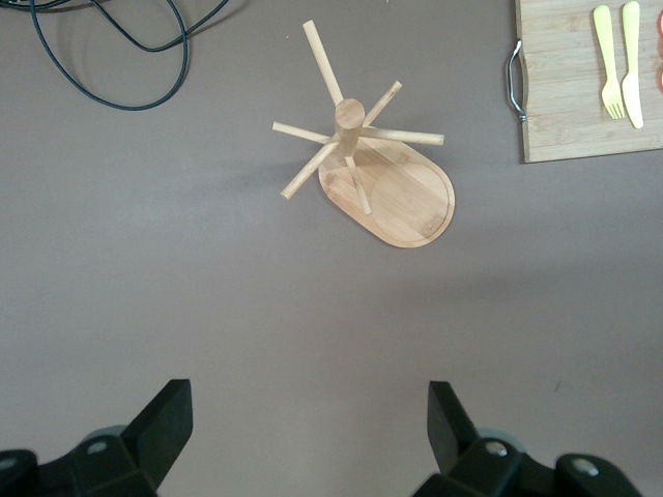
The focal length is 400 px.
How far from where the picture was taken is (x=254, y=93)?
60.2cm

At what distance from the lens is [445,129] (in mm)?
605

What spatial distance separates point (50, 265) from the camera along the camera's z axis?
631 mm

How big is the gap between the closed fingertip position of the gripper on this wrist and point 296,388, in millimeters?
511

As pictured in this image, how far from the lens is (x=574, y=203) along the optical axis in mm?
613

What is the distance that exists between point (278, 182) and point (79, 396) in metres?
0.478

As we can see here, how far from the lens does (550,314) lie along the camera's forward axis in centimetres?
63.1

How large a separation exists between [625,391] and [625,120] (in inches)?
16.73

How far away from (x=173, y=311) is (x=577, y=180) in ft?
2.168

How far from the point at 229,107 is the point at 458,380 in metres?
0.558

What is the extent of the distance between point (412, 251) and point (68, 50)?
60.2cm

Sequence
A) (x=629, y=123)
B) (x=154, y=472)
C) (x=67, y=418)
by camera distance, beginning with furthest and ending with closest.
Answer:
(x=67, y=418)
(x=629, y=123)
(x=154, y=472)

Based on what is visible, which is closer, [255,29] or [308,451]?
[255,29]

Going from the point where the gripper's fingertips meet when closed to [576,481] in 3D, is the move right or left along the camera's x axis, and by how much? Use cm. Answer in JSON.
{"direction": "right", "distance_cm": 6.5}

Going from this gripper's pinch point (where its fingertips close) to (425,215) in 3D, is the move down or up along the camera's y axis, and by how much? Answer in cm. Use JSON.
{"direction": "up", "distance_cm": 11.8}

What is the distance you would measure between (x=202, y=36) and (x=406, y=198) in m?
0.389

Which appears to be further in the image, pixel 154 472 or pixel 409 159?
pixel 409 159

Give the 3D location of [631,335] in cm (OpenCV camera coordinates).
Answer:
(47.2, 13.2, 63.3)

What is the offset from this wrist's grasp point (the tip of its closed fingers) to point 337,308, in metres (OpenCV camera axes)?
(0.014, 0.025, 0.470)

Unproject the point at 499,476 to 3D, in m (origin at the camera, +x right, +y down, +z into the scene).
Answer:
(0.039, 0.053, 0.094)

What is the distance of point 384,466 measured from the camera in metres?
0.660

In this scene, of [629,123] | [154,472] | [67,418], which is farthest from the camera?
[67,418]

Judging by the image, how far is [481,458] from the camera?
101 millimetres

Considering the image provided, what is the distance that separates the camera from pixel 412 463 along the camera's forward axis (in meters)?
0.659

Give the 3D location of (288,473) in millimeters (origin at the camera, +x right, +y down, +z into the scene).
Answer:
(-77, 367, 663)

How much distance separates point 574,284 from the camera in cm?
62.6

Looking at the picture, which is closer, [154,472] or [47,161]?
[154,472]
